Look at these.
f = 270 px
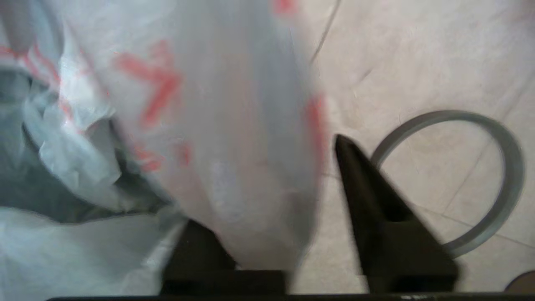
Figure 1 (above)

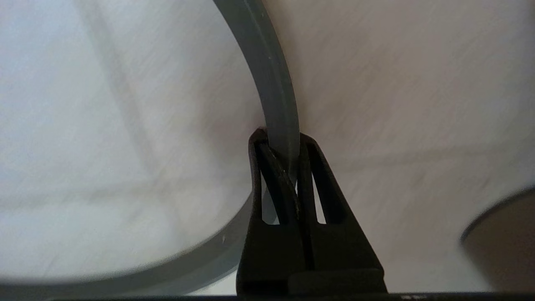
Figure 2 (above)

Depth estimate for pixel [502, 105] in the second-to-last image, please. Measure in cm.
36.9cm
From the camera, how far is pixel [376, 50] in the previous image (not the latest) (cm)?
33.4cm
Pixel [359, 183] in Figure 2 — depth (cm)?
14.9cm
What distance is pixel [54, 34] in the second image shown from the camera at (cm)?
9.5cm
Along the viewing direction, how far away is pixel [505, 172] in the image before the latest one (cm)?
41.8cm
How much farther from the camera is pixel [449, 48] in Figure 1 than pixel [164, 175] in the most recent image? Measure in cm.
20.3cm
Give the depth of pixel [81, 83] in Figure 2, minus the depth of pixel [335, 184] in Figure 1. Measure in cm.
-30.0cm
